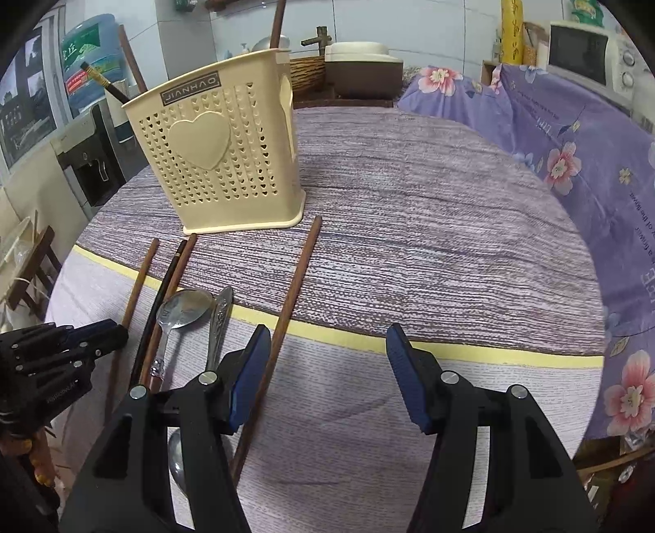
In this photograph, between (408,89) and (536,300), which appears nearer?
(536,300)

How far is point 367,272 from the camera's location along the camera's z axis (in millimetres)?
187

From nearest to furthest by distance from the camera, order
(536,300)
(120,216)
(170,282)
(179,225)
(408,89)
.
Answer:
1. (536,300)
2. (170,282)
3. (179,225)
4. (120,216)
5. (408,89)

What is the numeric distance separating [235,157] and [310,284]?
0.117m

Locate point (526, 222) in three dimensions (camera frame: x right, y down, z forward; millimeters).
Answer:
(214, -45, 207)

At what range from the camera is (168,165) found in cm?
17.6

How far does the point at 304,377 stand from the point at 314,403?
0.017m

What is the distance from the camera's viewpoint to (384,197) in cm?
25.0

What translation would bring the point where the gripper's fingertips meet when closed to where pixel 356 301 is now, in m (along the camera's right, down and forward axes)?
(0.018, -0.011, 0.042)

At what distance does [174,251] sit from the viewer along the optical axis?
22.5cm

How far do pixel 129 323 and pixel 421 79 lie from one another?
0.858 m

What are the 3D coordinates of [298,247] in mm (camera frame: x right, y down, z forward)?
(-25, -15, 212)

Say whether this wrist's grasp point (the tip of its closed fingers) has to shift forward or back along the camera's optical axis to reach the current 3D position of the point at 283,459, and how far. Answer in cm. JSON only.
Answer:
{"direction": "back", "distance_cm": 2.6}

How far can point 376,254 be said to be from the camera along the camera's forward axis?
0.198m

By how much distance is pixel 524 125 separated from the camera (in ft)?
1.834

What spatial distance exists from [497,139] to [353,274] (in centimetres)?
78.2

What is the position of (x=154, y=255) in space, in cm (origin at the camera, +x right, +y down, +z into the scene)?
(-18.5, -0.9, 22.3)

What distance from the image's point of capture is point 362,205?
0.244 meters

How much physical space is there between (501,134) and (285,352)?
880 millimetres

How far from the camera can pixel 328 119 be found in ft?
1.509

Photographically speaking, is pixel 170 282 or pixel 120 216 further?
pixel 120 216

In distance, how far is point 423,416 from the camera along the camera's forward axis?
0.210 ft

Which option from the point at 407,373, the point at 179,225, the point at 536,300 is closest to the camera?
the point at 407,373

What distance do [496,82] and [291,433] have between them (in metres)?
1.161

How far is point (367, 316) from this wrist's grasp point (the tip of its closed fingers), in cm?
4.1

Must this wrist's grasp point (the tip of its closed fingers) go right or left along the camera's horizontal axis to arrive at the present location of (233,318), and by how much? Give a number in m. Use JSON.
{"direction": "left", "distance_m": 0.068}

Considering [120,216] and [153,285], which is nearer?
[153,285]
